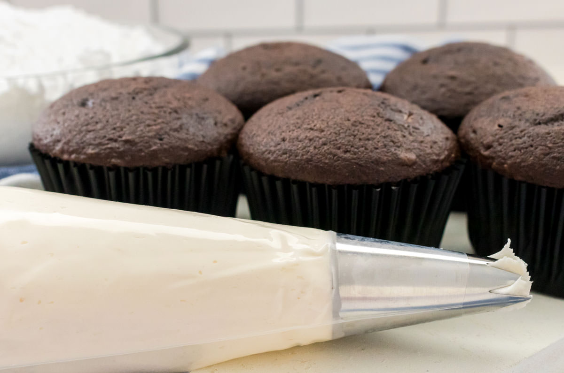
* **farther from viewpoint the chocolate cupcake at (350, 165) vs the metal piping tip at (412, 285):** The chocolate cupcake.
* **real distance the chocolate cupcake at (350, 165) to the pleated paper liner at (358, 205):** 0.5 inches.
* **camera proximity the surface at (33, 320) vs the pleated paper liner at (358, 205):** The surface at (33, 320).
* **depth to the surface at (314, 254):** 7.8 inches.
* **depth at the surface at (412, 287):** 7.7 inches.
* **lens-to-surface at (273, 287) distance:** 7.6 inches.
